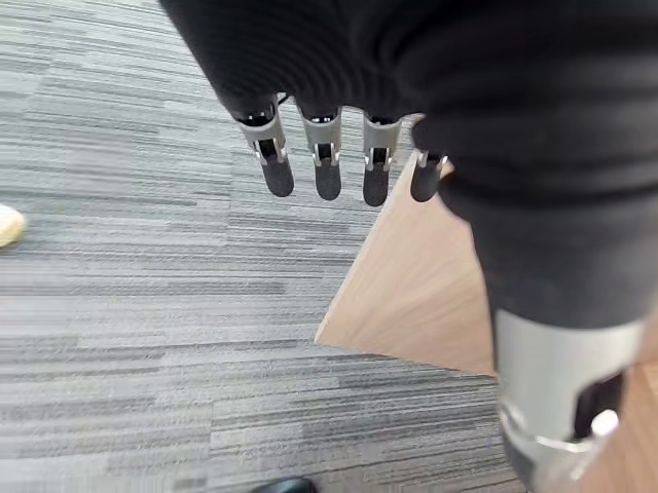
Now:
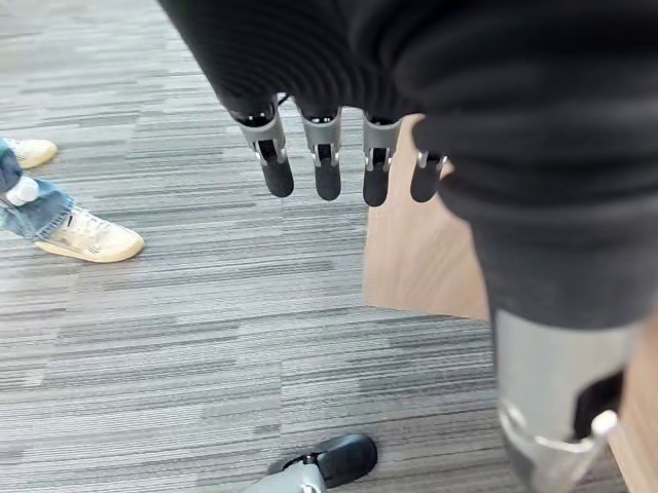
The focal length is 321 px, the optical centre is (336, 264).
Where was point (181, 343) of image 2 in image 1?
[83, 373]
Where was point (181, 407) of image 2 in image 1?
[79, 455]
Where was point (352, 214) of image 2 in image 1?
[310, 231]
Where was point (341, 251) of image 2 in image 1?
[295, 272]
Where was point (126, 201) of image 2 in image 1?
[20, 176]
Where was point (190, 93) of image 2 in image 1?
[122, 50]
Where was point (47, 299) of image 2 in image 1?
out of view
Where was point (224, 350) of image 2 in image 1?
[141, 385]
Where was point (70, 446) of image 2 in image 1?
out of view
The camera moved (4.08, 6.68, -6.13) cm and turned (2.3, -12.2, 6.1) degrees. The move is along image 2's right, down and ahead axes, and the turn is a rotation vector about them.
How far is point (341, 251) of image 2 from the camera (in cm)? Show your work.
Same point in image 1: (295, 272)
Lens distortion: small
Without the rotation = (295, 272) rotated by (-2.3, 12.2, -6.1) degrees = (365, 286)
Disparity in y = 286 - 251 = 35 px
Pixels from centre = 286 - 264 = 22 px
Depth = (focal length * move down - pixels from centre * move ahead) / disparity = (321 * 6.68 - 22 * (-6.13)) / 35 = (2144.28 - (-134.86)) / 35 = 2279.14 / 35 = 65.1 cm
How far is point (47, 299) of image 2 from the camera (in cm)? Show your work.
Same point in image 1: out of view, so can't triangulate
Estimated depth ≈ 61.2 cm
